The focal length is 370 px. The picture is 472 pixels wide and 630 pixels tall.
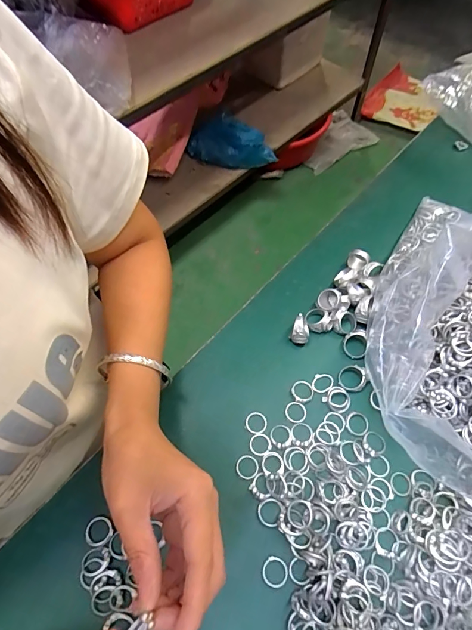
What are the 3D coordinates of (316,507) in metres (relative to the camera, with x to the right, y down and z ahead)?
(0.068, 0.163, 0.314)

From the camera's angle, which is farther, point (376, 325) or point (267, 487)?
point (376, 325)

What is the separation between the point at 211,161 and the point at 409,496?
1162 millimetres

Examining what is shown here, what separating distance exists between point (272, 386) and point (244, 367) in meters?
0.036

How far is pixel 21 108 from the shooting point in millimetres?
198

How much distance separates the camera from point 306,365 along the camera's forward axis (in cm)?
38.3

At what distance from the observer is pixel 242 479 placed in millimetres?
331

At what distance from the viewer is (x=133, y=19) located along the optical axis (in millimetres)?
932

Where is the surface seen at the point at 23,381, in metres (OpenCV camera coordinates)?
(-0.115, 0.036, 0.201)

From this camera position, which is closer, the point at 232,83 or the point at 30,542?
the point at 30,542

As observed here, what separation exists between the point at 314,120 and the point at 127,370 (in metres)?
1.206

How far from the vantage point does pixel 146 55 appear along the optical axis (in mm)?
914

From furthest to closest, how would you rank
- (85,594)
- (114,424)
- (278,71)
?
(278,71), (85,594), (114,424)

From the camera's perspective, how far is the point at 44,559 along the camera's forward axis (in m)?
0.304

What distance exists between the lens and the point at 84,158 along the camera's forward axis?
263 mm

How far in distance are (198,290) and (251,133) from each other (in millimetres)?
534

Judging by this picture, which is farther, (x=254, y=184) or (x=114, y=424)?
(x=254, y=184)

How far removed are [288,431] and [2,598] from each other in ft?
0.869

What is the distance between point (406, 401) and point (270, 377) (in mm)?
127

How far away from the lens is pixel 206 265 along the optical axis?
1.312 metres

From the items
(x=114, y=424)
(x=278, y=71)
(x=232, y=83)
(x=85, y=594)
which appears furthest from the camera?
(x=232, y=83)

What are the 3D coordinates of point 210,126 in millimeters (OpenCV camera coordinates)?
(-85, -619, 1219)

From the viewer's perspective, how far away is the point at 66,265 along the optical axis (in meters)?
0.227
